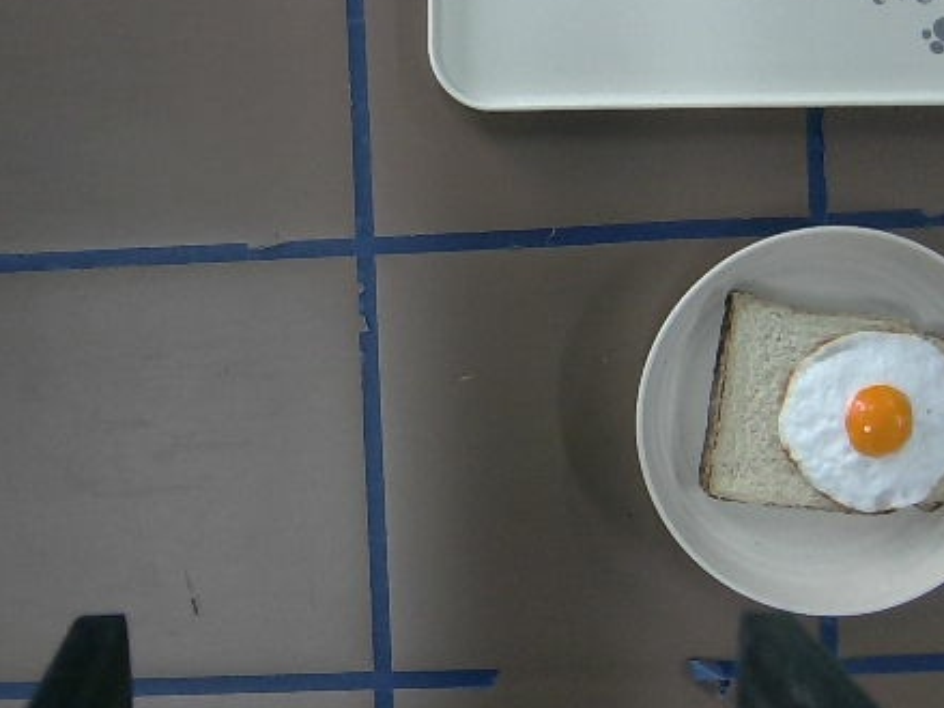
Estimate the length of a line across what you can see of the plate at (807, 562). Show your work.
Actual size ≈ 20.0 cm
Edges: (833, 227), (833, 614)
Apparent size = 614 - 227 = 387 px
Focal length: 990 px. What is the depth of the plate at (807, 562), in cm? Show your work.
Distance from the camera = focal length * actual size / apparent size = 990 * 20.0 / 387 = 51.2 cm
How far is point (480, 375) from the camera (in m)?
0.54
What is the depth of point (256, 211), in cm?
54.2
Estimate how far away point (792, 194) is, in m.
0.53
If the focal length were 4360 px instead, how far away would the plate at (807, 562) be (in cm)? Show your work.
Distance from the camera = focal length * actual size / apparent size = 4360 * 20.0 / 387 = 225.3 cm
